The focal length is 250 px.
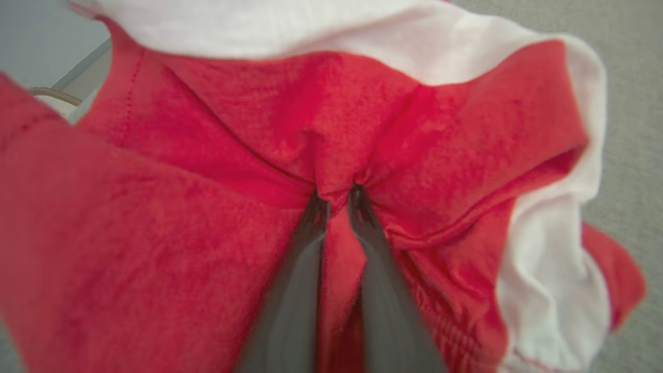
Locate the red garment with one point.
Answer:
[414,129]

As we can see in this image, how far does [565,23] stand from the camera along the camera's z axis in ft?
0.42
